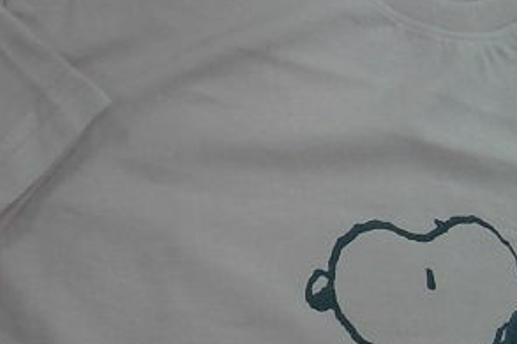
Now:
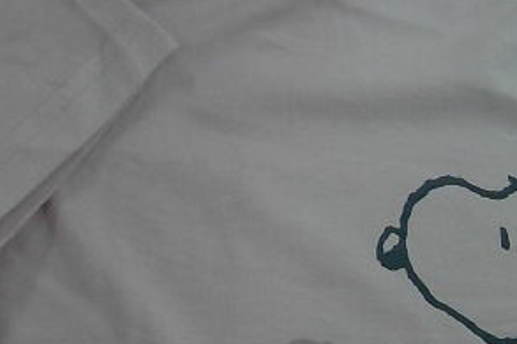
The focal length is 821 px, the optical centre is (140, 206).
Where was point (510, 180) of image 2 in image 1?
[437, 224]
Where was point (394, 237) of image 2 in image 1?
[322, 279]
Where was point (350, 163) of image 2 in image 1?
[279, 209]
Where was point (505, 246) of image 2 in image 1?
[431, 286]
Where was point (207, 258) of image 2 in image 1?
[139, 302]
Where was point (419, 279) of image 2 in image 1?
[346, 319]
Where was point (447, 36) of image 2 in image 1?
[375, 86]
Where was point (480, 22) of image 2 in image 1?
[408, 71]
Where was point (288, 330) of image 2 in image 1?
out of view
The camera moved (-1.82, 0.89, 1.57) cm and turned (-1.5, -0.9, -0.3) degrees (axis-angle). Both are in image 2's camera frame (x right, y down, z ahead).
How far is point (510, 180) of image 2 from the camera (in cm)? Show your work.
Match in image 1: (437, 224)
Lens distortion: small
Without the rotation = (437, 224) rotated by (1.5, 0.9, 0.3) degrees = (452, 204)
Shift in x = 452 - 510 = -58 px
Pixels from centre = 452 - 140 = 312 px
Depth = (focal length * move right - pixels from centre * move ahead) / shift = (821 * (-1.82) - 312 * 1.57) / (-58) = (-1494.22 - 489.84) / (-58) = -1984.06 / (-58) = 34.2 cm
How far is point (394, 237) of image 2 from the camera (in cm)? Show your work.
Match in image 1: (322, 279)
Lens distortion: small
Without the rotation = (322, 279) rotated by (1.5, 0.9, 0.3) degrees = (335, 259)
Shift in x = 335 - 394 = -59 px
Pixels from centre = 335 - 140 = 195 px
Depth = (focal length * move right - pixels from centre * move ahead) / shift = (821 * (-1.82) - 195 * 1.57) / (-59) = (-1494.22 - 306.15) / (-59) = -1800.37 / (-59) = 30.5 cm
